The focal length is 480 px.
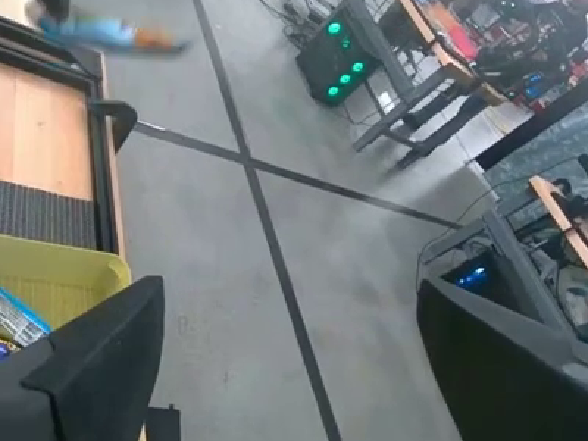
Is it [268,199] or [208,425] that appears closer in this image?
[208,425]

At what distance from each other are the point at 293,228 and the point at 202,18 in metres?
1.671

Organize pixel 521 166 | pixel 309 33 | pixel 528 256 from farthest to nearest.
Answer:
1. pixel 521 166
2. pixel 309 33
3. pixel 528 256

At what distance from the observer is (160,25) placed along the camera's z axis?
2715 millimetres

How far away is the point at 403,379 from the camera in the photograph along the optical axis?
2.306m

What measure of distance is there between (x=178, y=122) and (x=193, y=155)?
20.0 cm

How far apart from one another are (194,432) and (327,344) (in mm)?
801

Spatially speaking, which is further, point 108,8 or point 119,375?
point 108,8

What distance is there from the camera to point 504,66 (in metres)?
3.556

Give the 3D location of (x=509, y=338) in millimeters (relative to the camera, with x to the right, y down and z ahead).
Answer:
(34, 19, 79)

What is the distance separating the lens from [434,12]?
3498mm

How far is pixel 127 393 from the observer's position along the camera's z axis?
0.081 metres

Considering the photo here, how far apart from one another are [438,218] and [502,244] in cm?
113.1

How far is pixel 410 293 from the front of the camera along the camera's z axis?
2.835 meters

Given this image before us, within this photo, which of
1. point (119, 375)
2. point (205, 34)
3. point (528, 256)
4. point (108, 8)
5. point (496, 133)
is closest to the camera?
point (119, 375)

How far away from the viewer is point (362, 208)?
3.063 m

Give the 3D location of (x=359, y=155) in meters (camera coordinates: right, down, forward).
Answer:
(0.460, -0.472, 3.511)

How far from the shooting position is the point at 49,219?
1.741 feet

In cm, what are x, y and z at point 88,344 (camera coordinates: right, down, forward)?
(-3.2, 1.9, 7.0)

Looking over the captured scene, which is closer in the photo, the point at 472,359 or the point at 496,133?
the point at 472,359

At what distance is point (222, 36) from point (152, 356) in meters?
3.351

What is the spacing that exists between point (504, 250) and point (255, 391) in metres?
1.666

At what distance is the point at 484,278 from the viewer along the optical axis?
264.7 cm
